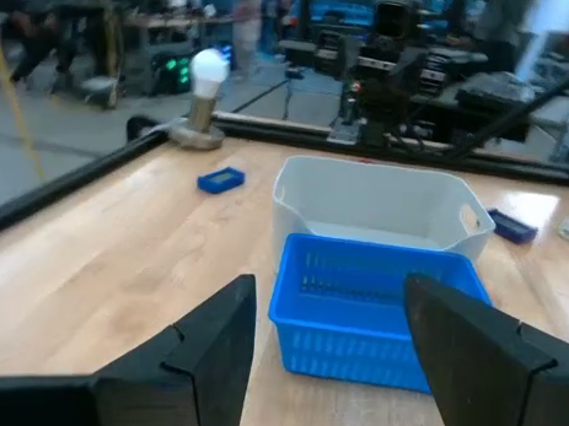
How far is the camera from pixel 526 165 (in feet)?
2.332

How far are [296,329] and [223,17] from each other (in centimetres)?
511.5

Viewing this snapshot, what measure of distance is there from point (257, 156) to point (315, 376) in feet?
1.517

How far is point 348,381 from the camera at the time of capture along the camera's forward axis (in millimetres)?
274

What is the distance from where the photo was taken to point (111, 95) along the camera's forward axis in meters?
3.890

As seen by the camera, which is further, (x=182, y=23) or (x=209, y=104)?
(x=182, y=23)

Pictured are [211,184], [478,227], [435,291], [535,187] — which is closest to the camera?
[435,291]

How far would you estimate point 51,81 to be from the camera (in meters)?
4.016

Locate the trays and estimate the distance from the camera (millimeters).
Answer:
(369, 305), 346 millimeters

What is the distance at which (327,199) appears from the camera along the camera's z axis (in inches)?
18.28

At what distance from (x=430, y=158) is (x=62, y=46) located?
4086 millimetres

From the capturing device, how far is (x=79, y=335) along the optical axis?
0.296 m

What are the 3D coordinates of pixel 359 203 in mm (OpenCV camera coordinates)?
(87, -11, 462)

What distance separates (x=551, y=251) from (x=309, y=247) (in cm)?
32.2

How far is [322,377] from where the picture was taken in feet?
0.892

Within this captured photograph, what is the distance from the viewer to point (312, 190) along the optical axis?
461 millimetres

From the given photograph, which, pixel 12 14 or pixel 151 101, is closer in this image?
pixel 12 14

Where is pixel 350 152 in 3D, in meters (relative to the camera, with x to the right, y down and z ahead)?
(0.122, -0.110, 0.731)
